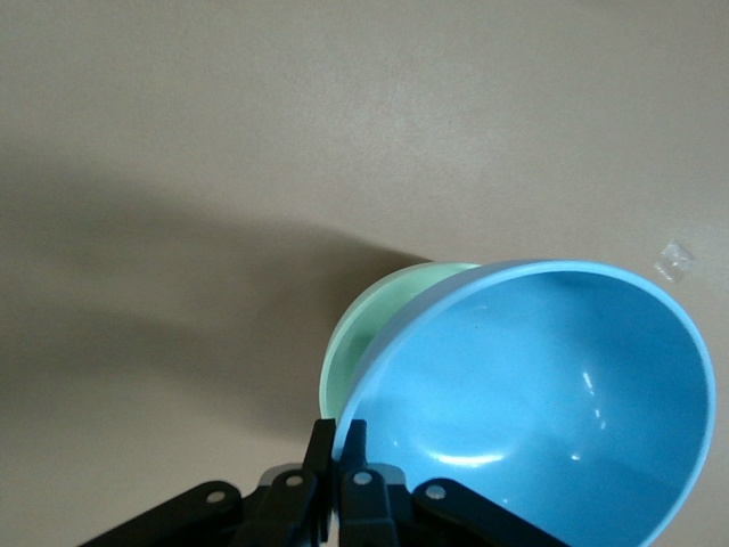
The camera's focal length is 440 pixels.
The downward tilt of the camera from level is 71°.
